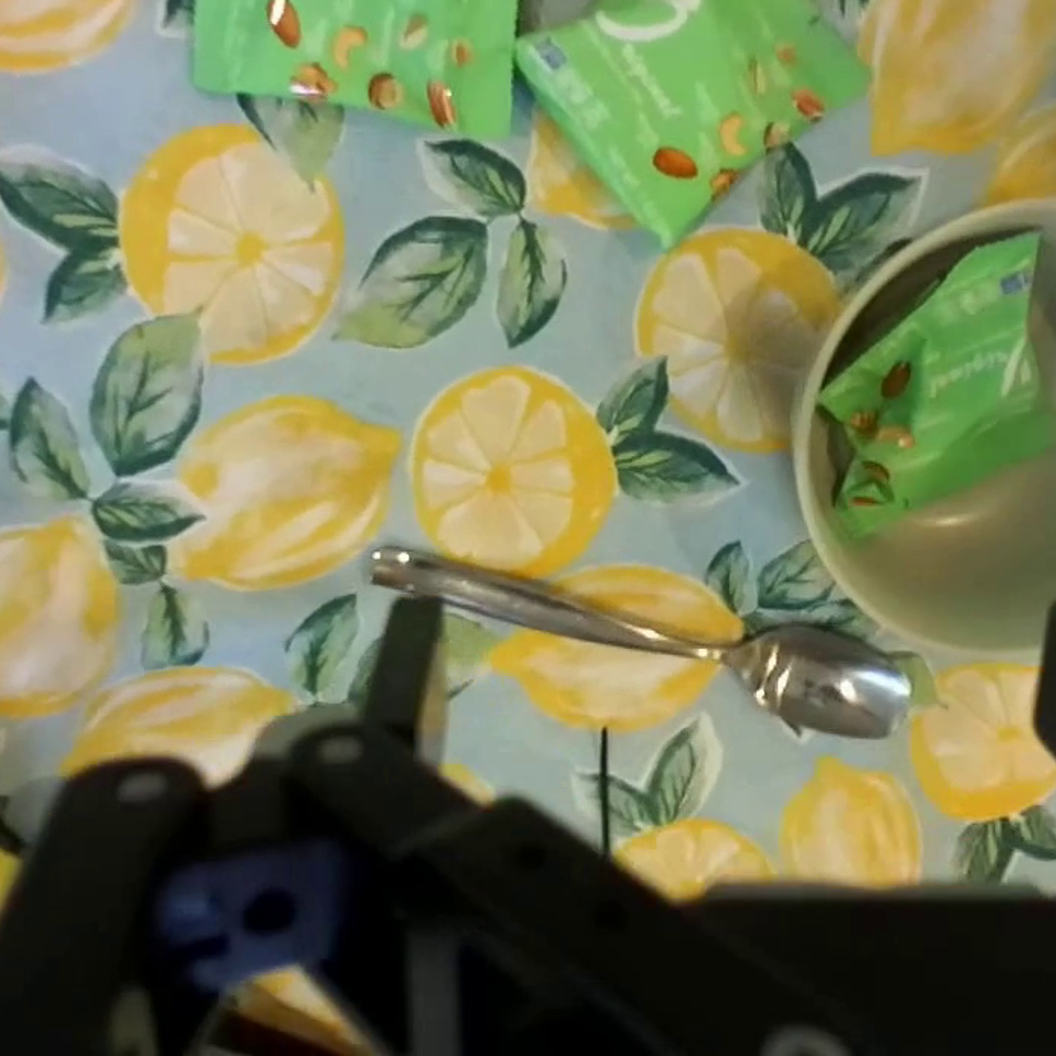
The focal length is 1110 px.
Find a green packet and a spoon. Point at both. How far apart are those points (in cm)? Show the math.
Green packet: pixel (383, 35), depth ≈ 34.4 cm
Spoon: pixel (815, 673), depth ≈ 41.6 cm
Gap across the image ≈ 25.6 cm
Depth gap = 41.6 − 34.4 = 7.2 cm
Total distance = √(gap across the image² + depth gap²) = √(25.6² + 7.2²) = 26.6 cm
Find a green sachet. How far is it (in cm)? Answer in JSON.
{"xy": [699, 66], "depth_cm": 35.1}
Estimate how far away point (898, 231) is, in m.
0.39
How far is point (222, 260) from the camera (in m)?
0.38
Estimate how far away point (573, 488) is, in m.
0.41
